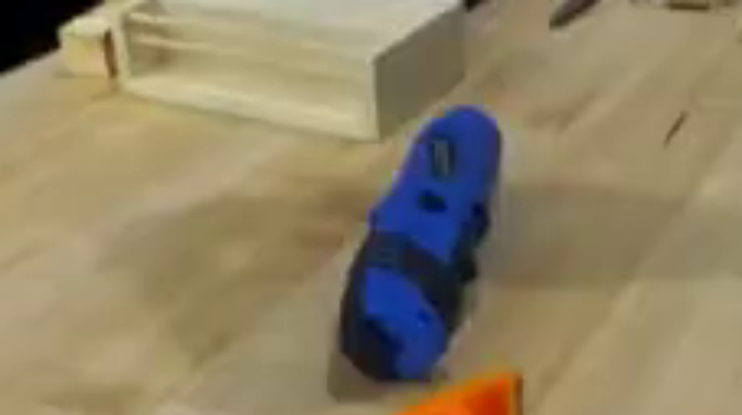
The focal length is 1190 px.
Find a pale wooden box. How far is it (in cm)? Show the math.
Position in the image: (250, 40)
Edges: (120, 24), (459, 76)
Size in pixels = √((459 − 120)² + (76 − 24)²) = 343 px
Physical size ≈ 21.1 cm
Distance = focal length × physical size ÷ size in pixels = 1190 × 21.1 ÷ 343 = 73.2 cm
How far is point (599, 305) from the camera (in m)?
0.534
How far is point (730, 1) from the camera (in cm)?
89.0
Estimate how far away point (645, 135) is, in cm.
68.7
